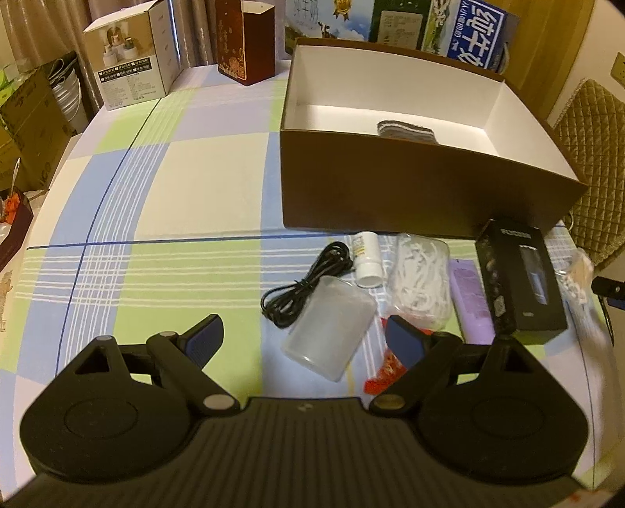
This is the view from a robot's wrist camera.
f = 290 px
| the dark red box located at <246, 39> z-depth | 38.2 centimeters |
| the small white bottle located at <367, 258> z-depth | 25.8 centimeters |
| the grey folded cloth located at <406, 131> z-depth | 36.2 centimeters |
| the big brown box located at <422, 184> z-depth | 23.3 centimeters |
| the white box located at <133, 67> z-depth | 37.2 centimeters |
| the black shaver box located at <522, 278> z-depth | 22.4 centimeters |
